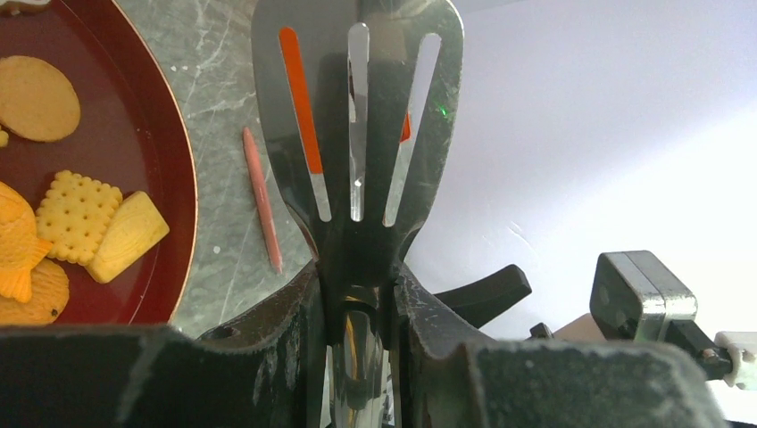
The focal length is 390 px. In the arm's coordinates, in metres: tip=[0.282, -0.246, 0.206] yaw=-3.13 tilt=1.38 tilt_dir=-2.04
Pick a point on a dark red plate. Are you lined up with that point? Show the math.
Dark red plate: pixel (127, 149)
Going straight down, the gripper lands at: (91, 263)
Offset right in the image ≈ 0.022 m
Offset up in the image ≈ 0.076 m
Image right, in the arm's axes = (cos(yaw), sin(yaw)) = (cos(-3.13), sin(-3.13)) = (-1.000, -0.012)
Image up, in the arm's axes = (-sin(yaw), cos(yaw)) = (0.012, -1.000)
Move = offset right · image right + offset up · image up = 0.022 · (-1.000, -0.012) + 0.076 · (0.012, -1.000) = (-0.021, -0.076) m
New position = tip + move = (0.282, -0.246) + (-0.021, -0.076) = (0.261, -0.322) m
Distance to move = √((-0.021)² + (-0.076)²) = 0.079 m
Lined up (within 0.02 m)? 0.079 ≥ 0.02, so no
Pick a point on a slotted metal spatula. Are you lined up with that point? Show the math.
Slotted metal spatula: pixel (363, 88)
Going straight down, the gripper lands at: (91, 263)
Offset right in the image ≈ -0.061 m (as if seen from straight overhead; perspective puts the point's pixel right of the landing spot)
Offset up in the image ≈ 0.037 m
Image right, in the arm's axes = (cos(yaw), sin(yaw)) = (cos(-3.13), sin(-3.13)) = (-1.000, -0.012)
Image up, in the arm's axes = (-sin(yaw), cos(yaw)) = (0.012, -1.000)
Move = offset right · image right + offset up · image up = -0.061 · (-1.000, -0.012) + 0.037 · (0.012, -1.000) = (0.061, -0.036) m
New position = tip + move = (0.282, -0.246) + (0.061, -0.036) = (0.343, -0.282) m
Distance to move = √(0.061² + (-0.036)²) = 0.071 m
Lined up (within 0.02 m)? 0.071 ≥ 0.02, so no
